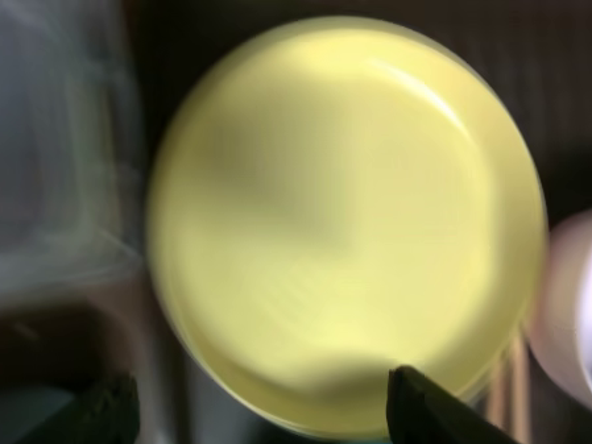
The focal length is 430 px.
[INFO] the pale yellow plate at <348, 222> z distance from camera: 21 cm.
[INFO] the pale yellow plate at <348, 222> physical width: 19 cm.
